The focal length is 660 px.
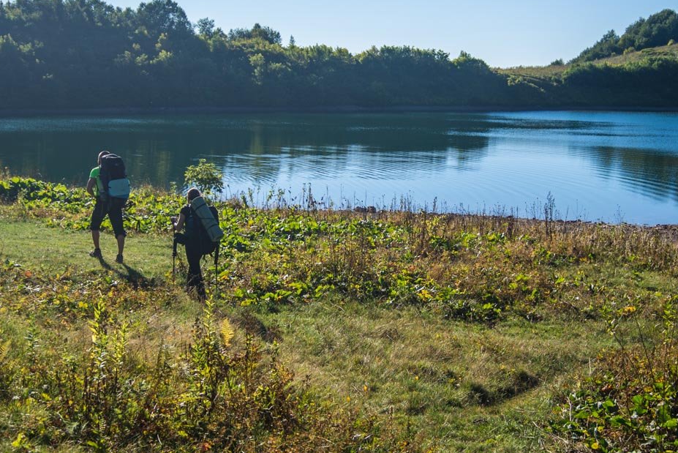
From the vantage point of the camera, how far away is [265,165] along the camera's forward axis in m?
40.5

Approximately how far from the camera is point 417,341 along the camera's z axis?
9.13m

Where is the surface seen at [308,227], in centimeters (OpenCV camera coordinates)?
(-71, 2, 1585)

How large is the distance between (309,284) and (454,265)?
9.76ft

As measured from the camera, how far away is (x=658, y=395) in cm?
679

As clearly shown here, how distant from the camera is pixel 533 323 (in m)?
10.5

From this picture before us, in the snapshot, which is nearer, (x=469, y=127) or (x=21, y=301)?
(x=21, y=301)

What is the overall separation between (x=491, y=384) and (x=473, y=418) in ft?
3.01

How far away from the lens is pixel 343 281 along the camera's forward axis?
11735 mm

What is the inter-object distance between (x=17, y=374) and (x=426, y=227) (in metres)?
10.9

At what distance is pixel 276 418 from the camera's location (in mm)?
5886

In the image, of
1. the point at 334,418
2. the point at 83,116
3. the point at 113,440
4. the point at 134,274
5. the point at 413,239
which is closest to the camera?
the point at 113,440

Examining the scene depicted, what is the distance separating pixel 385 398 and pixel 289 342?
6.63ft

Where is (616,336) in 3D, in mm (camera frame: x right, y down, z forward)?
(4053, 1590, 9699)

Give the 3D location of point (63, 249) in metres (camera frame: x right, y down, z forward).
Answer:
(-5.51, 0.45, 13.53)

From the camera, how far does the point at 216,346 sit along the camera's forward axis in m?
6.68

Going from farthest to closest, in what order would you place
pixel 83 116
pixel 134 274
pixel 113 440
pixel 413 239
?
pixel 83 116 > pixel 413 239 > pixel 134 274 > pixel 113 440

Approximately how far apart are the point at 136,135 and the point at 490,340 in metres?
49.8

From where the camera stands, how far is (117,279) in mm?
10995

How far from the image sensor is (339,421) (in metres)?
5.89

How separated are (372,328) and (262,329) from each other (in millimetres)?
1617

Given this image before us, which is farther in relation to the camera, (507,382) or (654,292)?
(654,292)

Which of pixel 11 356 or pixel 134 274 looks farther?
pixel 134 274
